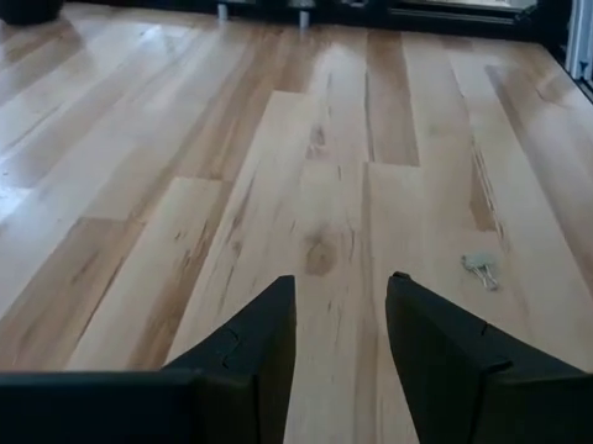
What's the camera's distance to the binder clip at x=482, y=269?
9.1 inches
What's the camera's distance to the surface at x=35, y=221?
10.0 inches
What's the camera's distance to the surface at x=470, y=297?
8.5 inches
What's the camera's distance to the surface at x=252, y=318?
3.0 inches
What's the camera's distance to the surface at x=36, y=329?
7.8 inches
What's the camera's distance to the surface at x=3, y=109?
13.8 inches
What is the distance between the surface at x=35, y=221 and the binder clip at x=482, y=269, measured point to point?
10.8 inches
